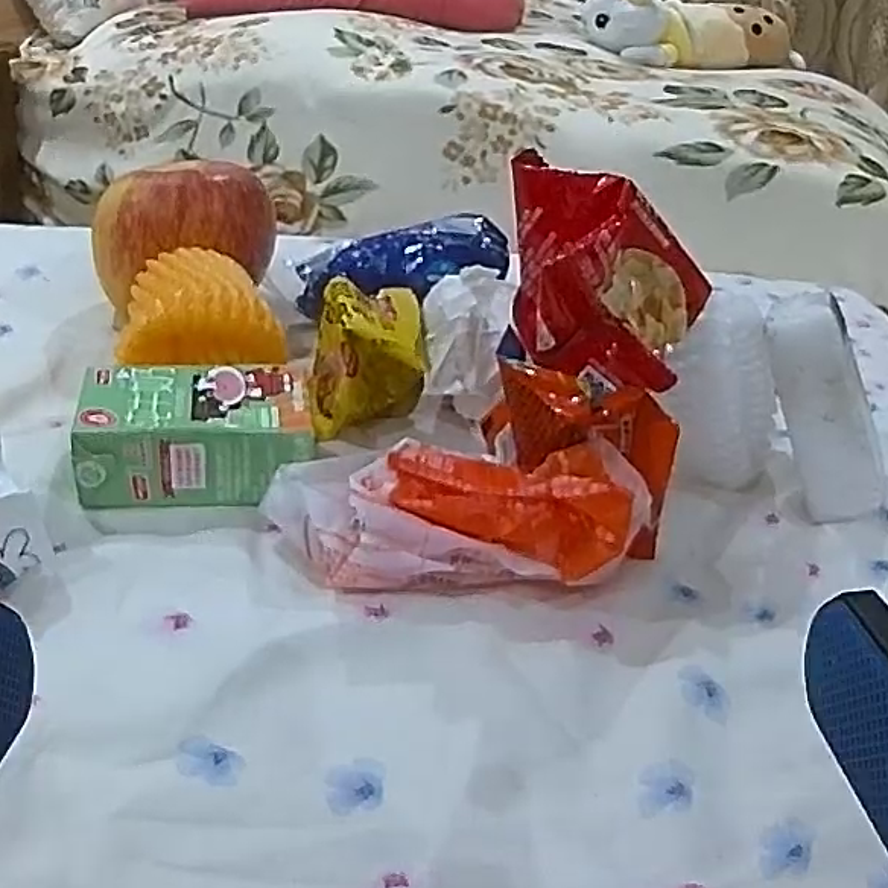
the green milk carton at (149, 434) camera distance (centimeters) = 30.4
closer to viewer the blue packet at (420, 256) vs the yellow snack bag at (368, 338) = yellow snack bag
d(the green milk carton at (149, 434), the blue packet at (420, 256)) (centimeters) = 18.7
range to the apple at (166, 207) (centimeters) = 41.3
